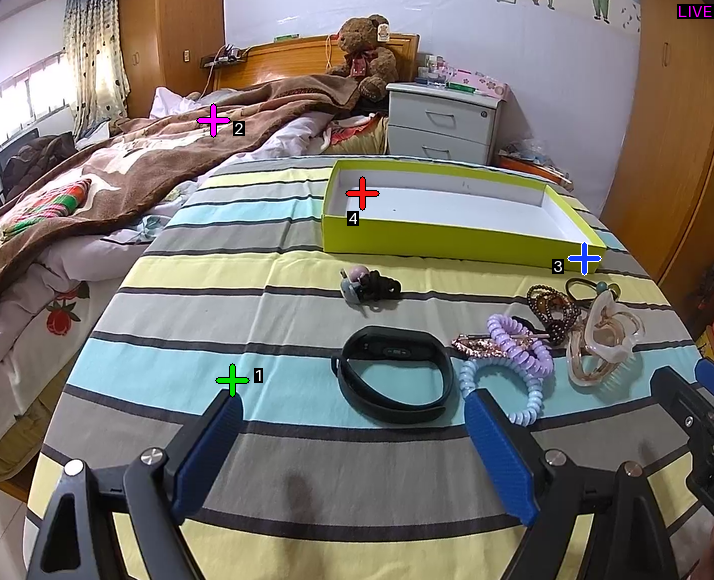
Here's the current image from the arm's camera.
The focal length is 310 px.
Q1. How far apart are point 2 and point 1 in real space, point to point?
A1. 48.7 inches

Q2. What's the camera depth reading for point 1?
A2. 6.4 inches

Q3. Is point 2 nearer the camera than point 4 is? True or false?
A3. false

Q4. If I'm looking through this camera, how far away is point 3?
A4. 9.4 inches

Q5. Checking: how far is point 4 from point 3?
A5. 9.8 inches

